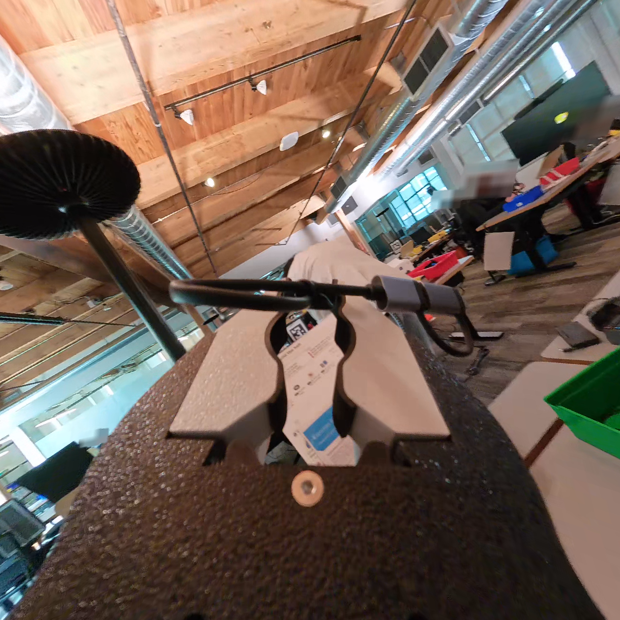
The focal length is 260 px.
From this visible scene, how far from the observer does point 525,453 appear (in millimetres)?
576

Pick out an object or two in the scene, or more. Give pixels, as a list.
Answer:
- looped black cable (234, 295)

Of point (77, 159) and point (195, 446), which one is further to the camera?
point (77, 159)

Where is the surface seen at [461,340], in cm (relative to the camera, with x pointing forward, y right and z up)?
(263.3, 153.8, -30.9)

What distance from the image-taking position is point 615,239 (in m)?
2.592

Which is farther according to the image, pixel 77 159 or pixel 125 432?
pixel 77 159

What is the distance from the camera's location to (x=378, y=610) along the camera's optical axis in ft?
0.122

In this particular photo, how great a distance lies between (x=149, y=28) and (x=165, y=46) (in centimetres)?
13.6

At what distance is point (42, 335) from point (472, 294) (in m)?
6.990

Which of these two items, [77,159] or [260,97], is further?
[260,97]

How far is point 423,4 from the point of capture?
3203 millimetres

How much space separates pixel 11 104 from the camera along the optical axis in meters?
1.108

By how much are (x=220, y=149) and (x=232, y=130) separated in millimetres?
295

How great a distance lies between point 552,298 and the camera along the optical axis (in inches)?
92.15

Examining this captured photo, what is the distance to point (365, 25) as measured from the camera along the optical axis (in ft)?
9.773

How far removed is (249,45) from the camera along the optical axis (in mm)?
1987

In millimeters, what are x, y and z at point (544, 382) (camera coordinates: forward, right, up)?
(711, 642, -199)

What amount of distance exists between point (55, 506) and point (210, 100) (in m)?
3.451
